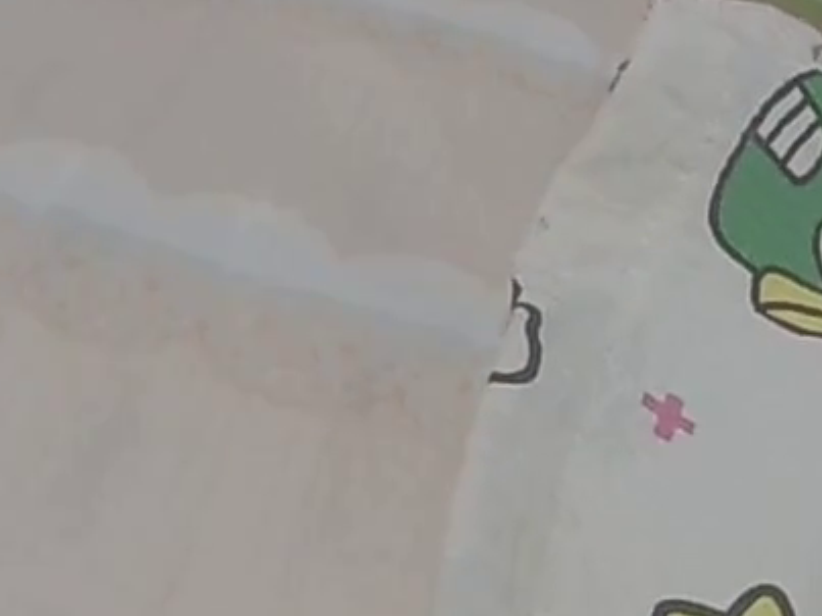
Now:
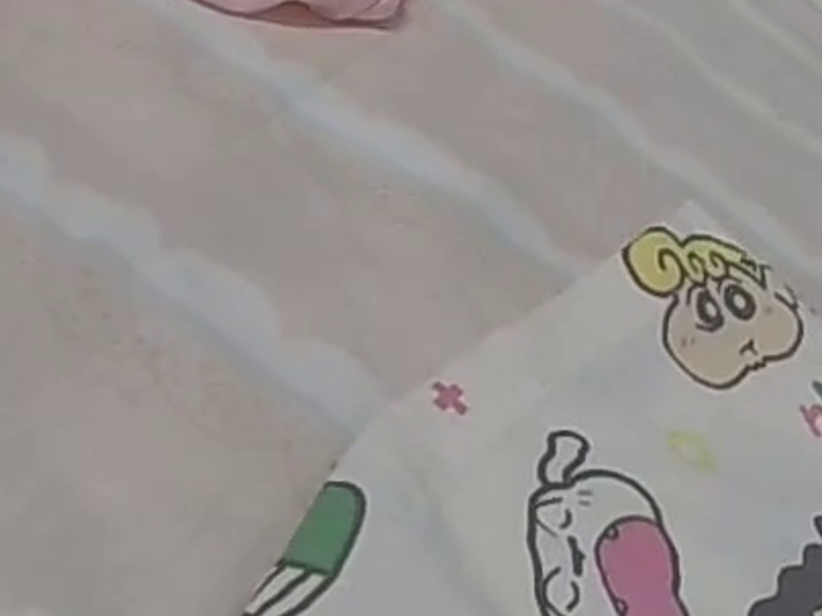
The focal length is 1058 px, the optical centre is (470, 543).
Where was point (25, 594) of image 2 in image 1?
out of view
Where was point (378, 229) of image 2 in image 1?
out of view
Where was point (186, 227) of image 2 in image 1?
out of view
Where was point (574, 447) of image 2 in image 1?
out of view
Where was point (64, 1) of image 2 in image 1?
out of view
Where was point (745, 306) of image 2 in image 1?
out of view
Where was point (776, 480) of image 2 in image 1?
out of view
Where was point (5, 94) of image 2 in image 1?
out of view
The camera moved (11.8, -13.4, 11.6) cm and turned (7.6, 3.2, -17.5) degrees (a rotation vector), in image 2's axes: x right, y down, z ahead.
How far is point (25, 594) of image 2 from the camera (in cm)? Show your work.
In image 1: out of view, so can't triangulate
Depth by eye ≈ 14.9 cm
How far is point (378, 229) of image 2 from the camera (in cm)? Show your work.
In image 1: out of view, so can't triangulate
Depth by eye ≈ 22.6 cm
